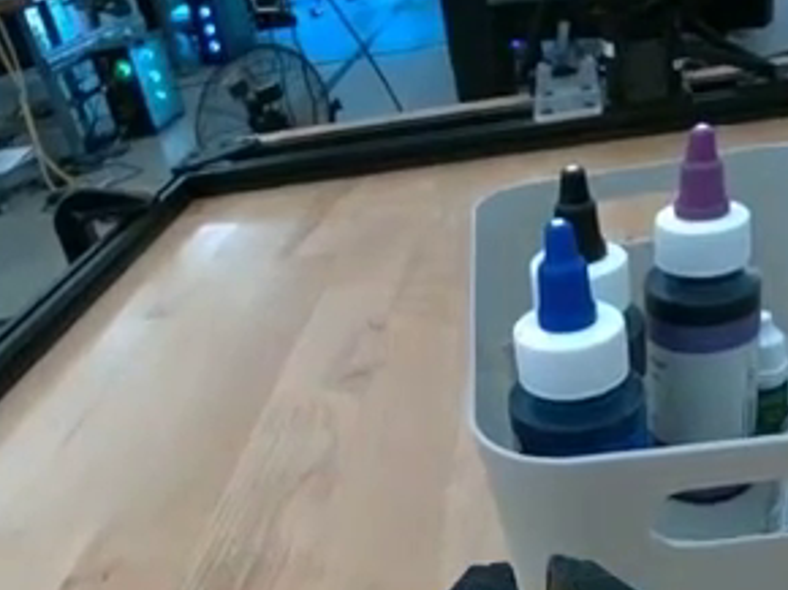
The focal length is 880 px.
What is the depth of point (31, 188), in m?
3.996
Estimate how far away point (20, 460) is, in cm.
40.8
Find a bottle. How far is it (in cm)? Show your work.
Location: (580, 417)
Opposite edges: (514, 344), (622, 330)
Apparent span = sqrt((622 - 514)^2 + (344 - 330)^2) = 109 px
Physical span: about 2.6 cm
Depth = focal length * physical span / apparent span = 880 * 2.6 / 109 = 21.0 cm
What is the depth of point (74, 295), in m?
0.555
